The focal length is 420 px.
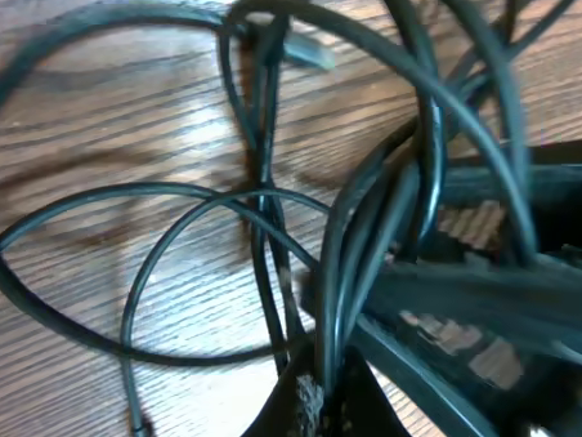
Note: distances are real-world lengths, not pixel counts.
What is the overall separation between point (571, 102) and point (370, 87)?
0.397 feet

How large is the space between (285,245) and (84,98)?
0.273 ft

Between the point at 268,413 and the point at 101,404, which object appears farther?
the point at 101,404

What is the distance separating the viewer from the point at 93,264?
153 millimetres

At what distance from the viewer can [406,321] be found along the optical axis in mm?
99

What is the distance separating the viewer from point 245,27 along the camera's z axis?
0.143m

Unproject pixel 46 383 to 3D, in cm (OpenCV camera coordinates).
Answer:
(-8.8, 6.0, 16.1)

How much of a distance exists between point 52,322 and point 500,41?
211 mm

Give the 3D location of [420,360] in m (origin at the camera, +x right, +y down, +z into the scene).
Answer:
(0.032, 0.035, 0.099)

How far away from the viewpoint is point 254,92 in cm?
15.0

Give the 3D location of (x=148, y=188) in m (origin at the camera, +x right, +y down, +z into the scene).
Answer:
(-0.048, -0.010, 0.149)

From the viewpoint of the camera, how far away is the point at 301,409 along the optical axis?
0.064m

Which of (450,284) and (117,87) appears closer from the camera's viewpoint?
(450,284)

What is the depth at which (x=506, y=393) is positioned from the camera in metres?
0.093

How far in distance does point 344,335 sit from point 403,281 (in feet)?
0.060

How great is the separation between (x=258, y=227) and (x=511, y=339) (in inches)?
4.04

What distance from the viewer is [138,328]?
0.542 ft

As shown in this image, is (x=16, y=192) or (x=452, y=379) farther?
(x=16, y=192)

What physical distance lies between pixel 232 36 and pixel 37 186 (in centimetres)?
7.9

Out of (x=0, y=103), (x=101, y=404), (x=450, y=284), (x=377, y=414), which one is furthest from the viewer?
(x=101, y=404)

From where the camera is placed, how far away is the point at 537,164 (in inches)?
4.50

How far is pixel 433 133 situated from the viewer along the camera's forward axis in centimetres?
10.4

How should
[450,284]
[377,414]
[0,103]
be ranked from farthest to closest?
1. [0,103]
2. [450,284]
3. [377,414]
